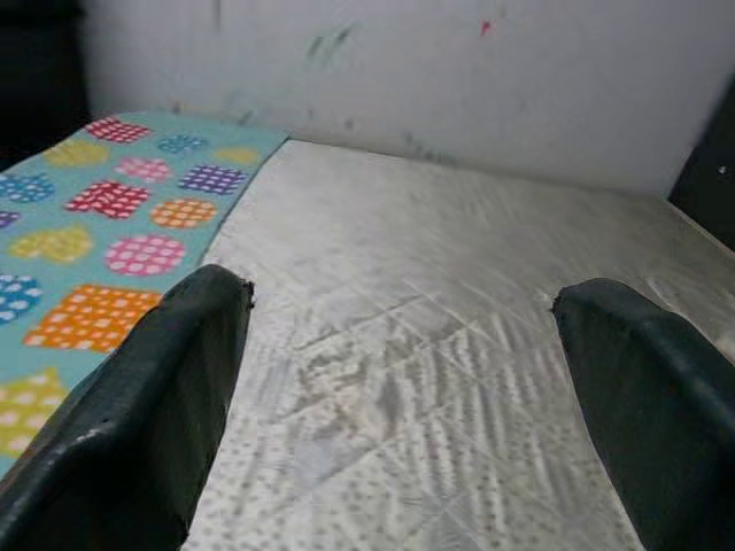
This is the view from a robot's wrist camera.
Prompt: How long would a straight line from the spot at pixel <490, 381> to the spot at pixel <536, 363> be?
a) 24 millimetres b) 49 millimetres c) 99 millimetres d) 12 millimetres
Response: c) 99 millimetres

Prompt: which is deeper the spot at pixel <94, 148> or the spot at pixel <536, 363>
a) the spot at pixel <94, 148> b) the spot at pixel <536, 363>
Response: a) the spot at pixel <94, 148>

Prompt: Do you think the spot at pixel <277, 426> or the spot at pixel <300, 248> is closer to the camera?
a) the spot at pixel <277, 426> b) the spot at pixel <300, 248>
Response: a) the spot at pixel <277, 426>

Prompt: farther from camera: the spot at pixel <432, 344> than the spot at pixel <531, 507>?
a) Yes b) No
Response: a) Yes

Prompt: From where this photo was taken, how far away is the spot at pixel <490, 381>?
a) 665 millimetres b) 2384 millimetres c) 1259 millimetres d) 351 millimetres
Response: a) 665 millimetres

